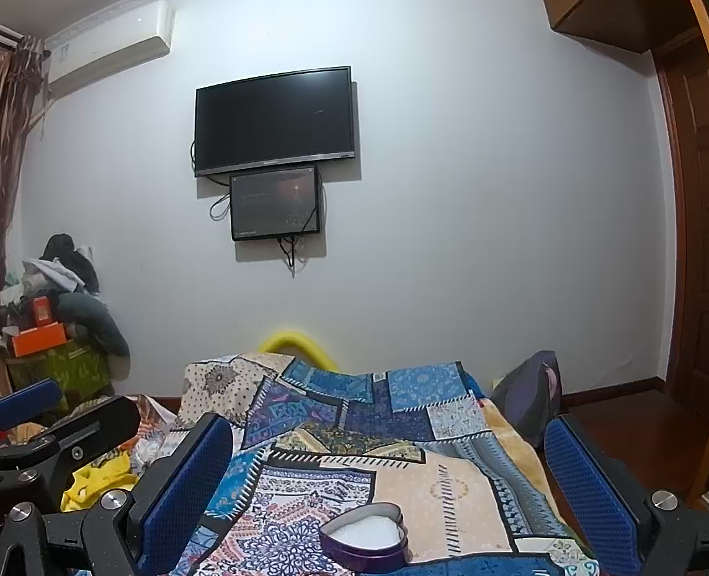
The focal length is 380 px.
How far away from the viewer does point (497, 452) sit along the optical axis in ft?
2.114

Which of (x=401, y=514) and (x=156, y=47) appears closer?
(x=401, y=514)

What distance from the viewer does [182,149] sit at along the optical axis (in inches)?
64.17

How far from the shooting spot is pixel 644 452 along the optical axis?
1216 mm

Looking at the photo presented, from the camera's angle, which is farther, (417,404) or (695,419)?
(695,419)

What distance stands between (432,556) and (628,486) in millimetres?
352

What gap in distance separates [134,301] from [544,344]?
205.3cm

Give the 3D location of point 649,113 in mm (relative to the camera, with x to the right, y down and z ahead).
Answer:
(1630, -1039, 1525)

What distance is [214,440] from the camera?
0.102 metres

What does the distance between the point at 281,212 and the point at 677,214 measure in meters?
2.034

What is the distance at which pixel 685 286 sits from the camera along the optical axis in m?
1.474

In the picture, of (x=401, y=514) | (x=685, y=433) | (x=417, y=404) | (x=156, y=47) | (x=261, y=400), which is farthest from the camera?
(x=156, y=47)

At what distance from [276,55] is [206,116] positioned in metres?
0.442

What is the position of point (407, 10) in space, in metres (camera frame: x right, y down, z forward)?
(0.230, -1.379, 1.522)

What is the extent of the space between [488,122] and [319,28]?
93.1 cm

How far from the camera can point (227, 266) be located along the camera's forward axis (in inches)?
66.42

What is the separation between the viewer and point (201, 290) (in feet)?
5.581

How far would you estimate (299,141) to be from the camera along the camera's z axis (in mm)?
1543

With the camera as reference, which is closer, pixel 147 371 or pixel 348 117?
pixel 348 117

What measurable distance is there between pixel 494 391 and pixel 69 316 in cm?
203.1

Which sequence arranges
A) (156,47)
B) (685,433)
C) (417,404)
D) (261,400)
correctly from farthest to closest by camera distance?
(156,47)
(685,433)
(417,404)
(261,400)

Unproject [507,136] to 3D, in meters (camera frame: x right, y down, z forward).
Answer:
(0.692, -0.715, 1.585)

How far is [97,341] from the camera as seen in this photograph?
5.268 ft
